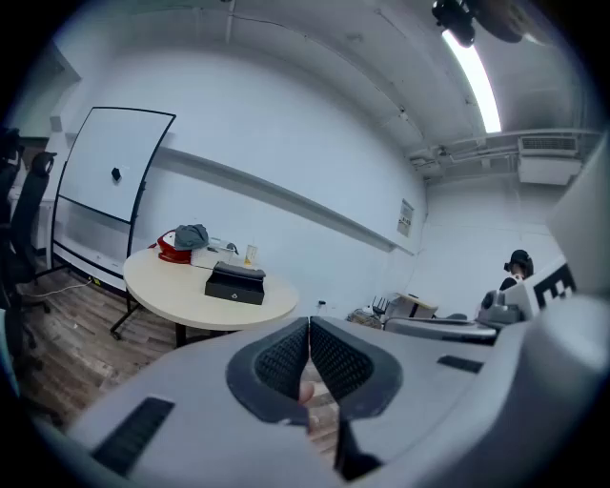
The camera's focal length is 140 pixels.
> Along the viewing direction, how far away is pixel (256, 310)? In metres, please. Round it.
About 0.50 metres from the camera.
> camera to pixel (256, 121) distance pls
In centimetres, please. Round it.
105 centimetres or so.
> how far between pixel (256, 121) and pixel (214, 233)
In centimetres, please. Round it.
Just about 110 centimetres.
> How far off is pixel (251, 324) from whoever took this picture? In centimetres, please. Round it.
Roughly 41 centimetres from the viewpoint.
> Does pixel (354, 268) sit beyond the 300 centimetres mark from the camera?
No
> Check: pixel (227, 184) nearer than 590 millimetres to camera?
No
